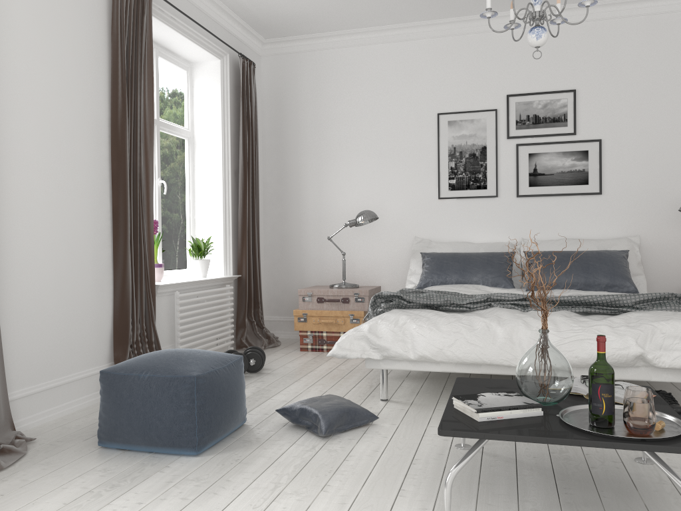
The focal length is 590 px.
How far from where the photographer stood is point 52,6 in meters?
3.27

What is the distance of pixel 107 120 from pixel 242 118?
1.85 m

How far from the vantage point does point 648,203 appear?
511cm

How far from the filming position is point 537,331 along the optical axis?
126 inches

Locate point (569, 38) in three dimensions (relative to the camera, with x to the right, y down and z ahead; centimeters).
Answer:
(204, -194, 526)

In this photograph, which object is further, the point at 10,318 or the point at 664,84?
the point at 664,84

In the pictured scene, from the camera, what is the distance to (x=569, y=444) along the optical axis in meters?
1.85

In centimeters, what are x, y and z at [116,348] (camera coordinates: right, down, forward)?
(-141, 59, 371)

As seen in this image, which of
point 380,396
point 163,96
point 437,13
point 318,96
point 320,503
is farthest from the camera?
point 318,96

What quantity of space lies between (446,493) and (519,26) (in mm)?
2611

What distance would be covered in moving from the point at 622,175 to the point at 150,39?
13.2 feet

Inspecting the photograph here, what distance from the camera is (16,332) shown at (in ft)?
9.88

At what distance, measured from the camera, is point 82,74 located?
3502 mm

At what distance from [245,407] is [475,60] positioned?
398cm

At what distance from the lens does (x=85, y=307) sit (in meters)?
3.51

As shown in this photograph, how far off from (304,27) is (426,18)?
3.80 ft

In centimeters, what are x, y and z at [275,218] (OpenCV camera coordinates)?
(-67, -38, 605)

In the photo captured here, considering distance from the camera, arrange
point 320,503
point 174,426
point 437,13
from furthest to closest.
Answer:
point 437,13 > point 174,426 > point 320,503

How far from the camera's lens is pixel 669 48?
199 inches

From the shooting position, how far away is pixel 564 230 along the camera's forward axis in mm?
5301

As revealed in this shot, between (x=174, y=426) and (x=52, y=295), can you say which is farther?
(x=52, y=295)

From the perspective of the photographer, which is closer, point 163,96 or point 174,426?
point 174,426

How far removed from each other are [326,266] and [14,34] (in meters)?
3.50
